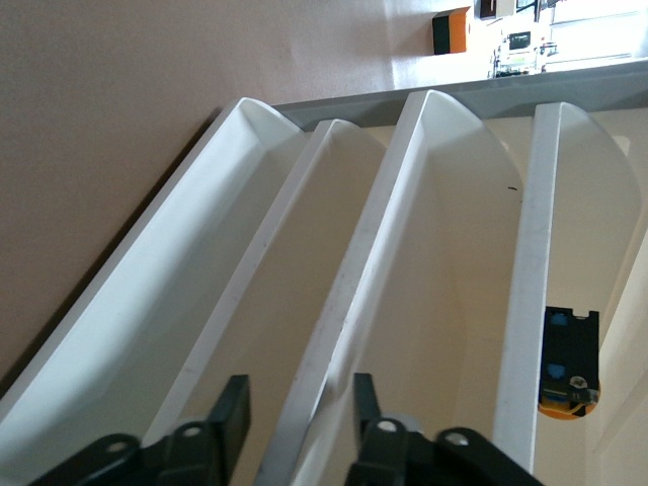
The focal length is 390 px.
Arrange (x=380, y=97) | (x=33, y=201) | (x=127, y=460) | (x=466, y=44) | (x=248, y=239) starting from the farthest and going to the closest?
(x=466, y=44)
(x=248, y=239)
(x=380, y=97)
(x=33, y=201)
(x=127, y=460)

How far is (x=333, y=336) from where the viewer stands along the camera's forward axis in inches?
6.06

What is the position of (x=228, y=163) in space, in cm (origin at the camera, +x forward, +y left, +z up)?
(27.1, 6.8, 5.8)

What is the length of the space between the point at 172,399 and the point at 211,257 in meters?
0.10

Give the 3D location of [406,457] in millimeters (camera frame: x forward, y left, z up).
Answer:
(102, -21, -55)

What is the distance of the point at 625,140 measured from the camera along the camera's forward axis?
0.702 ft

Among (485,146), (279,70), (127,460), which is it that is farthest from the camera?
(279,70)

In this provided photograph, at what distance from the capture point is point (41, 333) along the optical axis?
19.6 centimetres

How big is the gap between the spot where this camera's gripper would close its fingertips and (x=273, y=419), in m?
0.03

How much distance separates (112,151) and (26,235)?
0.06m

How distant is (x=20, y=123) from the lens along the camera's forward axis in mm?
182

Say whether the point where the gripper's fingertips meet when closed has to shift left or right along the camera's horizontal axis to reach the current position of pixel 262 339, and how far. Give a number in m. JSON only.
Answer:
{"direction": "left", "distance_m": 0.022}

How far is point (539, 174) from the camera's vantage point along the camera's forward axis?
18.2cm

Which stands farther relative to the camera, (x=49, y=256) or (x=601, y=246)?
(x=601, y=246)

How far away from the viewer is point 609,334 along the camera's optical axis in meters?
0.32

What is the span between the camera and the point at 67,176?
0.20 m

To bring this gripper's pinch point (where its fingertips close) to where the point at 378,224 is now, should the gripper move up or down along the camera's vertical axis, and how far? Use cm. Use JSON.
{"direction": "up", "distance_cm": 7.3}

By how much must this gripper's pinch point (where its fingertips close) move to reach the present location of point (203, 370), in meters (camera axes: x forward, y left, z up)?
(0.020, 0.048, 0.004)

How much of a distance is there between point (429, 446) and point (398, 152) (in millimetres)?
143

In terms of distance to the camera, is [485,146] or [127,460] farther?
[485,146]

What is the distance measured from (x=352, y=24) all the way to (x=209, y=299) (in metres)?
0.39

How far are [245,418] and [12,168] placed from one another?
0.513 ft

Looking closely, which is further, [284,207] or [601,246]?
[601,246]

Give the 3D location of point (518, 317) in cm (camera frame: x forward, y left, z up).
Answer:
(14.6, -7.2, -2.6)

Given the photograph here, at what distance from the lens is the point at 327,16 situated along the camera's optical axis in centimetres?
42.2

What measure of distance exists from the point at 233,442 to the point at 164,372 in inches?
4.62

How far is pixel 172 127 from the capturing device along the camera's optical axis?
0.26 m
